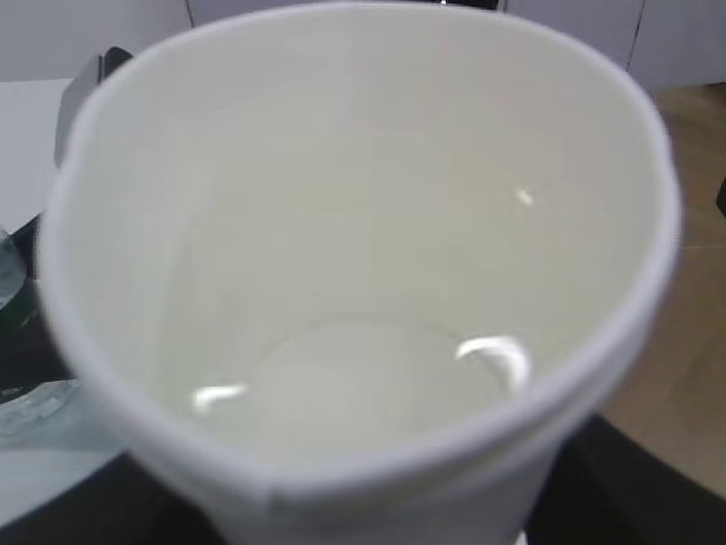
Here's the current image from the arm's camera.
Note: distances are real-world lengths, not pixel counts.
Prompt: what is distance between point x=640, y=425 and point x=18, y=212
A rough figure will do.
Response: 43 inches.

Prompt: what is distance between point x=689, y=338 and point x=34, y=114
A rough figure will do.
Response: 50 inches.

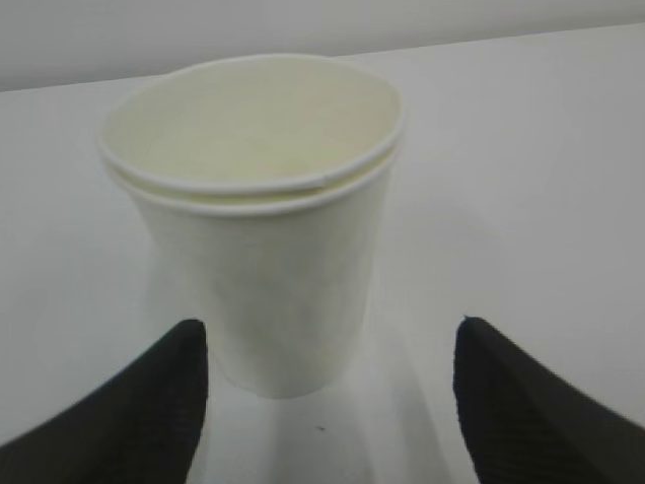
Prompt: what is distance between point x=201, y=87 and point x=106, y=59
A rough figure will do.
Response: 11 inches.

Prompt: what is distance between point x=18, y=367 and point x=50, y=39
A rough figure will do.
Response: 11 inches.

